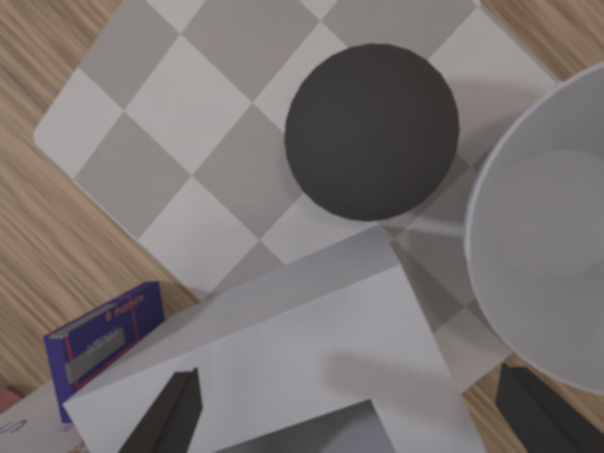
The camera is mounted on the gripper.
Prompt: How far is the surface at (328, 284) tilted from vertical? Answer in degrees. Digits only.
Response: 0

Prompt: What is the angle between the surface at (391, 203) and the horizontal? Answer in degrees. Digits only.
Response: 51

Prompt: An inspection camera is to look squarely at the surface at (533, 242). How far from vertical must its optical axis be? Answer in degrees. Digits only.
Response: 0

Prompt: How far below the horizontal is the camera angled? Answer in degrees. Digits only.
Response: 78

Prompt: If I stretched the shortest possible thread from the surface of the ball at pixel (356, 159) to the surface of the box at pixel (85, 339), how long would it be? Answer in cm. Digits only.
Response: 10

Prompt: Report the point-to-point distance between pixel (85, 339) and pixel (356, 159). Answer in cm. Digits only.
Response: 13

